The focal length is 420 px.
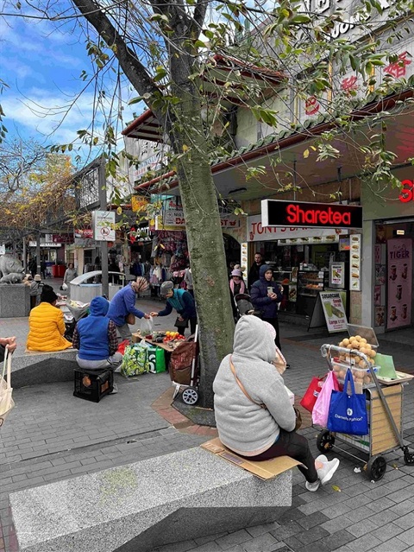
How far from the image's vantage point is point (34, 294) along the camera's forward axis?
1452 cm

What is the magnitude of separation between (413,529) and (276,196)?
9713mm

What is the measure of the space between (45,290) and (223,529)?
15.6ft

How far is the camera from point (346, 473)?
12.7ft

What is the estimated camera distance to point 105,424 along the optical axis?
199 inches

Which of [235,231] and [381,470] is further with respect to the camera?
[235,231]

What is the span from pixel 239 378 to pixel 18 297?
1295 cm

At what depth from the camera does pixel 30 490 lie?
278cm

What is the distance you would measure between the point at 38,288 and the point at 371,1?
1327 centimetres

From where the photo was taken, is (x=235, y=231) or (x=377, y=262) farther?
(x=235, y=231)

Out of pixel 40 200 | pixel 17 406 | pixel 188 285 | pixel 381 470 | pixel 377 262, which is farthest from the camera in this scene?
pixel 40 200

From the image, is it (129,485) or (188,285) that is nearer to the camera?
(129,485)

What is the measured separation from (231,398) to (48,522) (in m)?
1.38

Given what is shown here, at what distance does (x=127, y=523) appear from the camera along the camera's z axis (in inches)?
97.9

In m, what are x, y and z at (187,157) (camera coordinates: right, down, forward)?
(-0.22, -1.36, 4.78)

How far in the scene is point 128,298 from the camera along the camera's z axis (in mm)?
7266

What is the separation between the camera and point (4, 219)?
2136cm

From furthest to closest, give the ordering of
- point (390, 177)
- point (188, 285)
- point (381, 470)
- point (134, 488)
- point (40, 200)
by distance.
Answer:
point (40, 200) > point (188, 285) > point (390, 177) > point (381, 470) > point (134, 488)

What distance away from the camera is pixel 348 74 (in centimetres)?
923

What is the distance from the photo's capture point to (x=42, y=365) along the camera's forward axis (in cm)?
643

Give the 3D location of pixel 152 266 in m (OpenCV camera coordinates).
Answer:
(-2.36, -0.41, 17.94)

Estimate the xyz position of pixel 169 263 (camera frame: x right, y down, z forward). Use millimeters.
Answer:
(-1505, -484, 16672)

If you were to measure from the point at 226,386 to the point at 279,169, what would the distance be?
666 centimetres
